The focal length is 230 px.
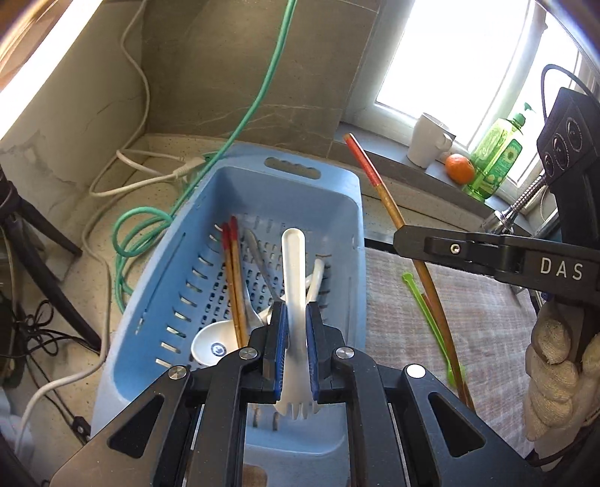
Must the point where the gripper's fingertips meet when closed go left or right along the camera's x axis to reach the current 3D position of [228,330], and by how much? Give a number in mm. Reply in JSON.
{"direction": "left", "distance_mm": 62}

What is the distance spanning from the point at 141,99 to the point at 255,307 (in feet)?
1.31

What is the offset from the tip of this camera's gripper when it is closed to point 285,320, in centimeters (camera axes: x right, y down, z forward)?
(-0.5, -0.1, -2.4)

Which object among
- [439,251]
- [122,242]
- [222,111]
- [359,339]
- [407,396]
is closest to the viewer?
[407,396]

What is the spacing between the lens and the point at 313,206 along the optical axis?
282 millimetres

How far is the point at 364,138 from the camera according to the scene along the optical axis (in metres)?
0.40

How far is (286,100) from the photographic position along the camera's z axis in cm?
30.6

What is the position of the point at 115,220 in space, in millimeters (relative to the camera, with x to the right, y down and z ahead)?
(-268, -43, 264)

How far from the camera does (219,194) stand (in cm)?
26.6

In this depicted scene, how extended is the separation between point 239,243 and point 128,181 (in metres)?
0.26

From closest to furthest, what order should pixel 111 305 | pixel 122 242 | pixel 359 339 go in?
1. pixel 359 339
2. pixel 111 305
3. pixel 122 242

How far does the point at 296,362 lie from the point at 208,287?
15.9 centimetres

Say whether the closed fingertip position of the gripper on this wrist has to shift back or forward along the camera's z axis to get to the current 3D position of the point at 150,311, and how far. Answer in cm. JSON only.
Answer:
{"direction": "forward", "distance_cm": 2.5}

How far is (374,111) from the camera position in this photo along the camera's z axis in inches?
15.88

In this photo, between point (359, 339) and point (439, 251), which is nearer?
point (439, 251)

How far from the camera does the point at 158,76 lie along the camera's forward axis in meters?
0.25

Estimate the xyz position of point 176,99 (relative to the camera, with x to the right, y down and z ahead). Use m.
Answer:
(-0.204, -0.256, 0.294)

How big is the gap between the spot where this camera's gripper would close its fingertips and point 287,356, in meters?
0.03

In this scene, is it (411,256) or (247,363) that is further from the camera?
(411,256)

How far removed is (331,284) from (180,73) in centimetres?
39.3

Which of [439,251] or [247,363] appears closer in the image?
[247,363]

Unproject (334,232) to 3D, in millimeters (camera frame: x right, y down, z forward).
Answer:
(49, -22, 292)

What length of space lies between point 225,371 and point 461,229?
0.59 m

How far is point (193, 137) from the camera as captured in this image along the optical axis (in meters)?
0.35

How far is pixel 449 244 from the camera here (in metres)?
0.10

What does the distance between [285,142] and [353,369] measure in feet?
1.22

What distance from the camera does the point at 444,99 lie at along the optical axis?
0.37m
